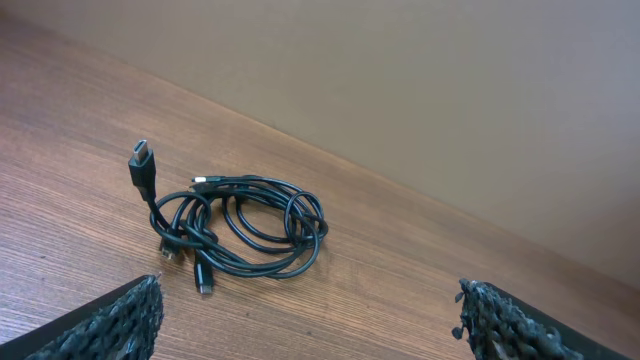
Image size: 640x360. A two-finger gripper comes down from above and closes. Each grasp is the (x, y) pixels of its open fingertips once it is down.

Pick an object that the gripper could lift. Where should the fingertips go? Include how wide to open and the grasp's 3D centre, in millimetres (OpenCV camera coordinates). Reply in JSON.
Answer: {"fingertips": [[207, 285], [223, 228]], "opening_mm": 74, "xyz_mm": [-98, 69, 305]}

